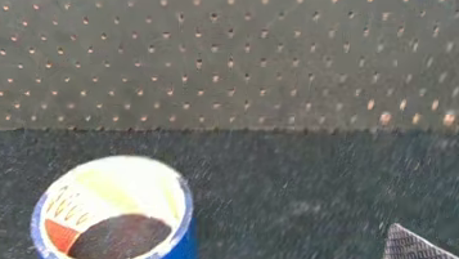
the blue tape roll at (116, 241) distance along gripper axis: 13 centimetres
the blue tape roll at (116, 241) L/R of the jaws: left
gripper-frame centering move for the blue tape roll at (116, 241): 5 centimetres to the left and 14 centimetres down
